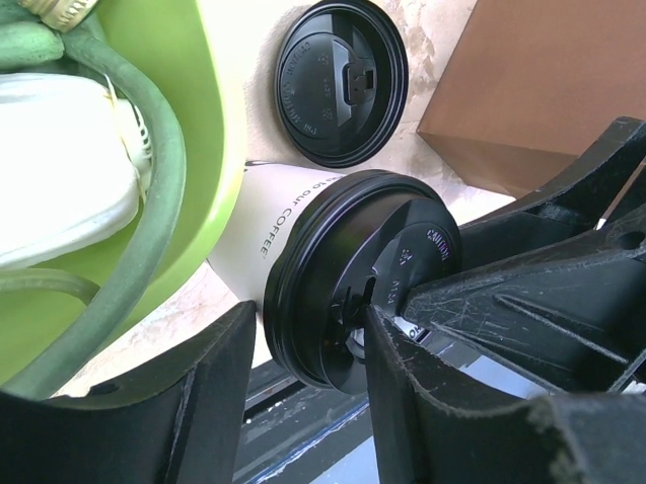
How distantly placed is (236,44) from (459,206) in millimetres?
268

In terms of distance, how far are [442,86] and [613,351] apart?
0.220 meters

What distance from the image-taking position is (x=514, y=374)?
2.194 ft

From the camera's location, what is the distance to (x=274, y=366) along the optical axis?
29.1 centimetres

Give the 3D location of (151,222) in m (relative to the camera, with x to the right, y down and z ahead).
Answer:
(-0.046, -0.005, 0.107)

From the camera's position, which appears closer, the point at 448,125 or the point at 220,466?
the point at 220,466

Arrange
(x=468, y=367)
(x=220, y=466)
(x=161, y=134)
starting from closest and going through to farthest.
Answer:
1. (x=220, y=466)
2. (x=161, y=134)
3. (x=468, y=367)

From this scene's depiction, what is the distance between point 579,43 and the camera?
226 mm

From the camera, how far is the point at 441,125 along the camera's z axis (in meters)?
0.279

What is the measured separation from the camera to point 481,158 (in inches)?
10.99

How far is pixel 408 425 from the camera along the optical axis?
0.070 meters

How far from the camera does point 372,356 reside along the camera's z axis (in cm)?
11.7

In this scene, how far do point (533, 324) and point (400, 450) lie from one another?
100mm

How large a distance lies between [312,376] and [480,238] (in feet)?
0.338

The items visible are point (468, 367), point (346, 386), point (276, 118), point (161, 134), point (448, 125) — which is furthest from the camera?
point (468, 367)

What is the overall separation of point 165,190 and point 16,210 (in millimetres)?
37

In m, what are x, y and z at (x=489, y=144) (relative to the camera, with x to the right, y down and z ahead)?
(0.106, -0.063, 0.250)

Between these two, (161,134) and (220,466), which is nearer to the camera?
(220,466)

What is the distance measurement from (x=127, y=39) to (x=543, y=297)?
0.174 meters

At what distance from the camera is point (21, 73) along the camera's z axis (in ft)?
0.383

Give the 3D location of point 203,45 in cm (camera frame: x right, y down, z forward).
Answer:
(-3.5, -5.7, 11.5)

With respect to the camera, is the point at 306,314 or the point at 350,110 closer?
the point at 306,314

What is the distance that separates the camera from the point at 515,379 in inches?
26.84
